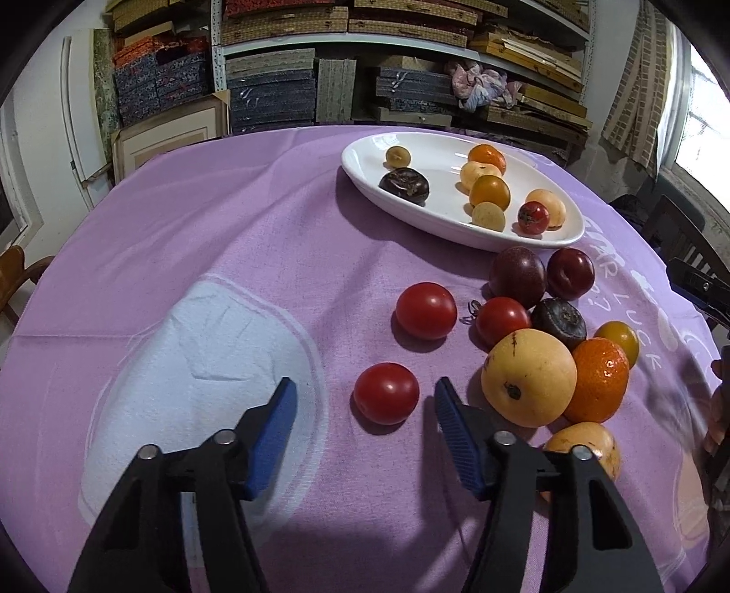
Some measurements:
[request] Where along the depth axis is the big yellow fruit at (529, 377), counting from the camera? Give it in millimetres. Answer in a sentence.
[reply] Relative to the camera, the big yellow fruit at (529, 377) sits at a depth of 100 mm.
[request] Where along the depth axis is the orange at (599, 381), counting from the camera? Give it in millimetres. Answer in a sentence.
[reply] Relative to the camera, the orange at (599, 381) sits at a depth of 96 mm.
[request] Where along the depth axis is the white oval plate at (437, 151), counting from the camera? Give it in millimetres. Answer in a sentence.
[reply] Relative to the camera, the white oval plate at (437, 151) sits at a depth of 322 mm.
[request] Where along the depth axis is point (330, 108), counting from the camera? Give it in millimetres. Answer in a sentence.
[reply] Relative to the camera, point (330, 108) sits at a depth of 1031 mm.
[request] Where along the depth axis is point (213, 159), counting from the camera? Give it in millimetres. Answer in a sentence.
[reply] Relative to the camera, point (213, 159) sits at a depth of 354 mm.
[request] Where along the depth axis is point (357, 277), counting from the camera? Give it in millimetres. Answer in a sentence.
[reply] Relative to the camera, point (357, 277) sits at a depth of 180 mm.
